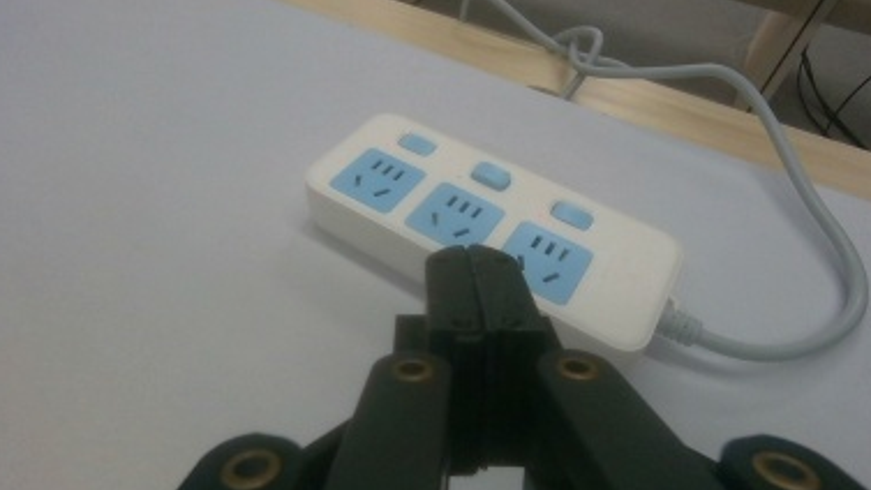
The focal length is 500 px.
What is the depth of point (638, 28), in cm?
171.8
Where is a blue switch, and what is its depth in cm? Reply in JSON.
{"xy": [571, 213], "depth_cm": 22.7}
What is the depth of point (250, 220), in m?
0.254
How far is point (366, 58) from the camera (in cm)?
36.0
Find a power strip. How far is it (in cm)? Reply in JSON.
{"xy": [410, 192], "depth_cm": 23.0}
